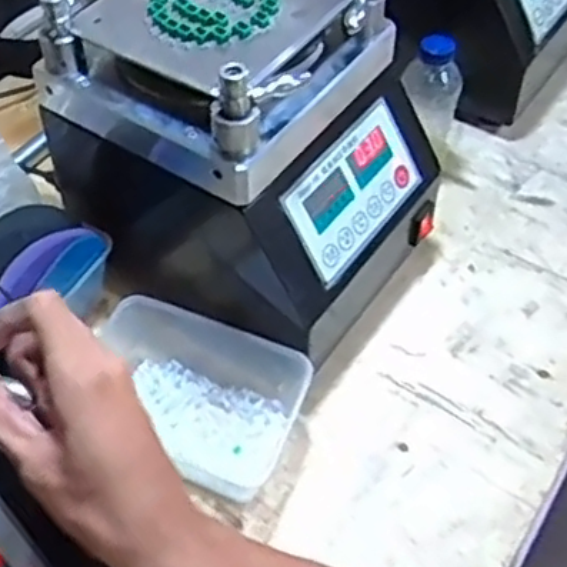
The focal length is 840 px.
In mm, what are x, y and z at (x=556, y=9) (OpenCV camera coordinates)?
(287, -292, 903)

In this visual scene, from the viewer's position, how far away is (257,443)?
705 millimetres

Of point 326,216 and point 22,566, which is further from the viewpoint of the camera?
point 326,216

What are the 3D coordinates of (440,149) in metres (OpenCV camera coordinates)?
(0.165, -0.144, 0.908)

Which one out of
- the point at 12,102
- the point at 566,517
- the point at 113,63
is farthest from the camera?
the point at 566,517

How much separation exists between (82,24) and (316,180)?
223 mm

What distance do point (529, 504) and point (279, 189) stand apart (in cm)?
30.9

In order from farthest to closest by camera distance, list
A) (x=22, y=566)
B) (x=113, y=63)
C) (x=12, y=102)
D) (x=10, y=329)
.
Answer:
(x=12, y=102) > (x=113, y=63) > (x=22, y=566) > (x=10, y=329)

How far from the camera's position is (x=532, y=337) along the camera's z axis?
793 millimetres

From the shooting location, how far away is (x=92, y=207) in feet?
2.702

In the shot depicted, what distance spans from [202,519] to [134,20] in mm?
386

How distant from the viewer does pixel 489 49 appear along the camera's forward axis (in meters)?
0.881

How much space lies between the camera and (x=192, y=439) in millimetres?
707

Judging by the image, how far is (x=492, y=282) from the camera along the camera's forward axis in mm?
825

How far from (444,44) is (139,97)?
31.9cm

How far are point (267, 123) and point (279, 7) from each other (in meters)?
0.101

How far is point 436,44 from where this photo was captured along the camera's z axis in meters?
0.796

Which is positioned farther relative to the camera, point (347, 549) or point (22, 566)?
point (347, 549)

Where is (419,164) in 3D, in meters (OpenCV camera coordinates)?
(0.118, -0.106, 0.752)

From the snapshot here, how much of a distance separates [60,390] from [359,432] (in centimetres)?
38.1

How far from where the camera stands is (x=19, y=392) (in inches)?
16.46

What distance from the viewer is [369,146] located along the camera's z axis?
708 millimetres

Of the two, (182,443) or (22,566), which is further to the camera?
(182,443)
